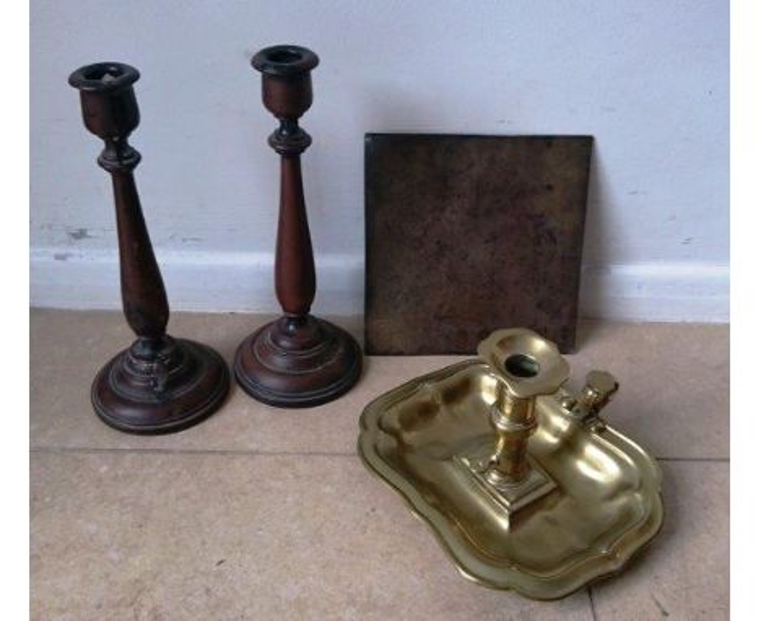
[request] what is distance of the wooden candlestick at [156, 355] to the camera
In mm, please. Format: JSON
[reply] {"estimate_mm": 810}
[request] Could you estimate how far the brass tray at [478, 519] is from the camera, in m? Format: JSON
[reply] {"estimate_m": 0.740}
